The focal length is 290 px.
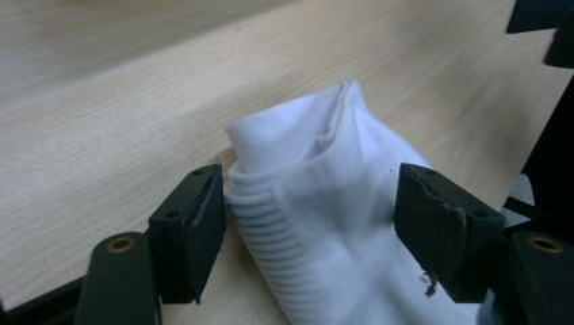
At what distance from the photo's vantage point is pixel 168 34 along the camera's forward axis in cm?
12.4

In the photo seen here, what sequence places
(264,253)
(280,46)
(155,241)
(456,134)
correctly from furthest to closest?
1. (456,134)
2. (280,46)
3. (264,253)
4. (155,241)

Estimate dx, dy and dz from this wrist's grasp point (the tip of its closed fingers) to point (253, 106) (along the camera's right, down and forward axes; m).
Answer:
(-0.025, -0.033, 0.022)

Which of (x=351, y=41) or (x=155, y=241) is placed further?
(x=351, y=41)

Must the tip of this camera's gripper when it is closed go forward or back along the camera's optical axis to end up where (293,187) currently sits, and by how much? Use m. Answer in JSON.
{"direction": "back", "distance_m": 0.029}

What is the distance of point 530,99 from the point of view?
259 mm

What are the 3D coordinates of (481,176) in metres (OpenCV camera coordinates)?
(0.135, 0.010, 0.203)

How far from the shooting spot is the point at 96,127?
0.344ft

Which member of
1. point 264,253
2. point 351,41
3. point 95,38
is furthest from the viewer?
point 351,41

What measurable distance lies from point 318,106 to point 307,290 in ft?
0.207

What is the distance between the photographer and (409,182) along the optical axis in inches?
3.43

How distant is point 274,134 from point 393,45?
0.140 m

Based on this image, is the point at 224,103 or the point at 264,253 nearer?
the point at 264,253

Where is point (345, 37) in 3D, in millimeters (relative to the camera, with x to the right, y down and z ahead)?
(34, -73, 171)

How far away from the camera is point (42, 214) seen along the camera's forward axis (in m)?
0.094

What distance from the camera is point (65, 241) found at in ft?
0.311

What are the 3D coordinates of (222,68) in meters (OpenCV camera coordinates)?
(-0.029, -0.042, 0.132)

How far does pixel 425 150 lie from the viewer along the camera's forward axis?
182 mm

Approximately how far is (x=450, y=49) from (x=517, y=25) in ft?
0.216

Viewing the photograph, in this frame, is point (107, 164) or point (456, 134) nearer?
point (107, 164)

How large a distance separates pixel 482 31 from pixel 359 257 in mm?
249

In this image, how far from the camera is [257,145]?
8.8 centimetres

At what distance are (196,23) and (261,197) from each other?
91 millimetres

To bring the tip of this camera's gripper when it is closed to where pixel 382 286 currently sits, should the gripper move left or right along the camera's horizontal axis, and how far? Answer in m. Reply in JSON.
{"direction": "right", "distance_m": 0.024}

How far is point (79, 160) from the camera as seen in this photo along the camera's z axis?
101 millimetres

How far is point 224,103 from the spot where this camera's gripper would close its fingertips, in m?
0.052
